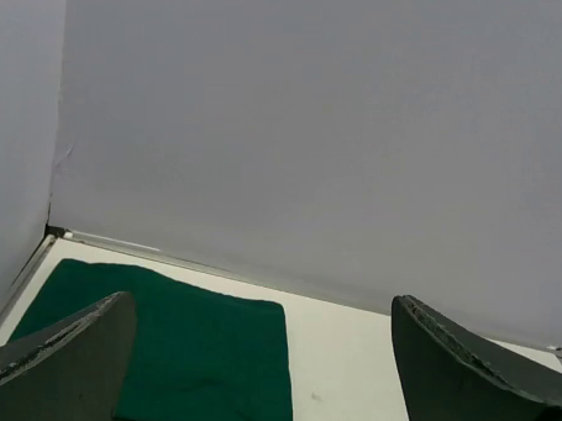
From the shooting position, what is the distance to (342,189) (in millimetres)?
907

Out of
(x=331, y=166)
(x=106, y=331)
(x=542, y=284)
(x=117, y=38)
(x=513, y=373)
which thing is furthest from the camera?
(x=542, y=284)

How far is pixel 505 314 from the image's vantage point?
3.560 ft

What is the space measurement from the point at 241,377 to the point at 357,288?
41.5cm

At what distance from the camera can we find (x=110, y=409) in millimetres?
126

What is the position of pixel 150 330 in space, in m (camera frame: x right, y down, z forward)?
(-0.193, 0.177, 0.706)

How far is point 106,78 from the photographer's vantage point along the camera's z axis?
790 mm

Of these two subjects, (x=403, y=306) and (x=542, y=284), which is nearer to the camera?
(x=403, y=306)

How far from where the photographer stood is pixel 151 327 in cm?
71.2

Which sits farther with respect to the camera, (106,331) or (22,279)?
(22,279)

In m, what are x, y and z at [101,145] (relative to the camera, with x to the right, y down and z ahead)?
(-0.310, -0.112, 0.848)

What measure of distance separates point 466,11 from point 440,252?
455 mm

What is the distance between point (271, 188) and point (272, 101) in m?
0.162

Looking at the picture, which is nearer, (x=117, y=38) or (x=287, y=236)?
(x=117, y=38)

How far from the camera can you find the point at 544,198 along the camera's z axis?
36.62 inches

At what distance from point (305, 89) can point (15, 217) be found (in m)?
0.497

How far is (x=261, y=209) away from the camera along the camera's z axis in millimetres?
924

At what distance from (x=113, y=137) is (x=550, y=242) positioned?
87.2 cm

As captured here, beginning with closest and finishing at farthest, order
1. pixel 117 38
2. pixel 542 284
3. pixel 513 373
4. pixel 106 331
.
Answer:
pixel 513 373
pixel 106 331
pixel 117 38
pixel 542 284

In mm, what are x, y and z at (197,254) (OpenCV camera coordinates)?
(-169, 90, 975)

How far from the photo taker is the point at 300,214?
0.932 meters

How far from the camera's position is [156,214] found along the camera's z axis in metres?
0.922

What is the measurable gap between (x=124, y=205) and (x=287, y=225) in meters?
0.310
